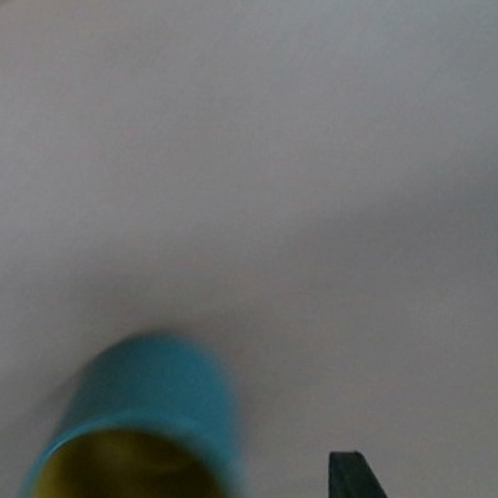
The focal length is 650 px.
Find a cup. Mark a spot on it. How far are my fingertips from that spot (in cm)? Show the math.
Where the fingertips would meet: pixel (139, 465), depth ≈ 16.4 cm
Cup: pixel (147, 465), depth ≈ 31.5 cm
Forward = object depth - fingertip depth = 31.5 - 16.4 = 15.1 cm
Right of the fingertips ≈ -0.6 cm
Down from the fingertips ≈ 5.5 cm
Straight-line distance = √(forward² + right² + down²) = √(15.1² + (-0.6)² + 5.5²) = 16.1 cm
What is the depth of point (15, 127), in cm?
30.0
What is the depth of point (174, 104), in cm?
29.4
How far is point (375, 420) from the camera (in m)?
0.313
